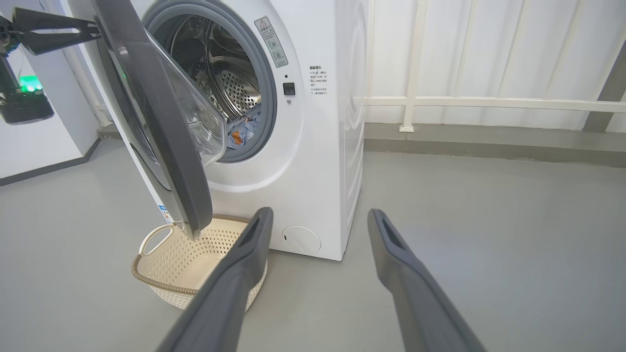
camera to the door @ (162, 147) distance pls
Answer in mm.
Its depth is about 229mm.
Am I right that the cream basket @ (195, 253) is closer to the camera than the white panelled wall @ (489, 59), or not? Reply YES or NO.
YES
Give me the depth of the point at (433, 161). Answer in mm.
Roughly 1100mm from the viewpoint.
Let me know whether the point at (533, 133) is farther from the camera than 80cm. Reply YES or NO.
YES
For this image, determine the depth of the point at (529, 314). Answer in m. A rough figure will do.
It's 0.47m away.
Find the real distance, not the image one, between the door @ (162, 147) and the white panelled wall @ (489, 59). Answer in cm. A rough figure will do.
Around 128cm.
